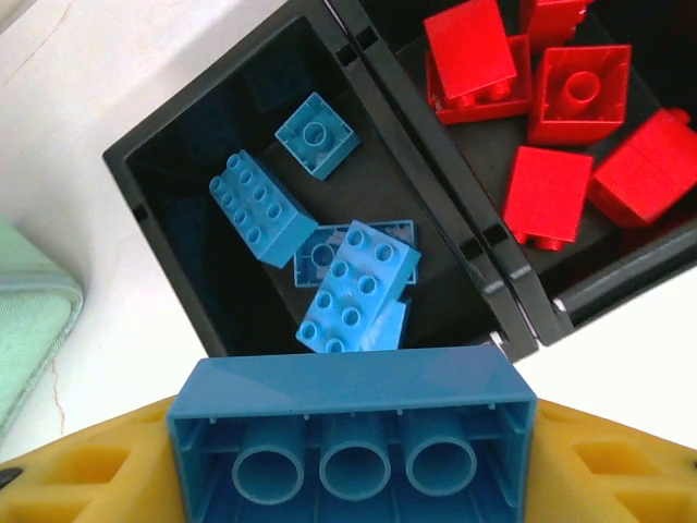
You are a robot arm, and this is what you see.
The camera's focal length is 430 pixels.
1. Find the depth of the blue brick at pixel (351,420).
8.3 centimeters.
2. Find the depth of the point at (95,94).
28.9 centimeters.
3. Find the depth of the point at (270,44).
17.6 centimeters.
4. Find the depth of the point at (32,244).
27.9 centimeters.
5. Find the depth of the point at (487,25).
18.7 centimeters.
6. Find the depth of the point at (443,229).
15.8 centimeters.
